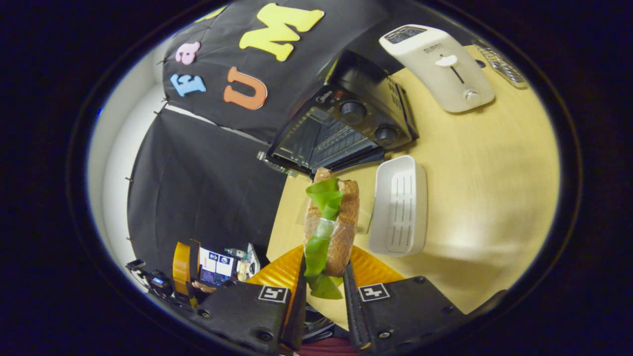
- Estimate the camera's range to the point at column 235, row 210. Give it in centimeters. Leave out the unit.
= 119.0
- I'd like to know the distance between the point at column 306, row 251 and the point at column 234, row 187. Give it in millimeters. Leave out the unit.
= 1288
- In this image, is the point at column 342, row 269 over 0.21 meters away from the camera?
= Nope
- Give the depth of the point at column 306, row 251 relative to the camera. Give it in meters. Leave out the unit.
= 0.103
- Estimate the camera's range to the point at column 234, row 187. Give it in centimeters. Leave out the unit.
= 119.3
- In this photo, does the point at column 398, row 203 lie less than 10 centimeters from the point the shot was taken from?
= Nope
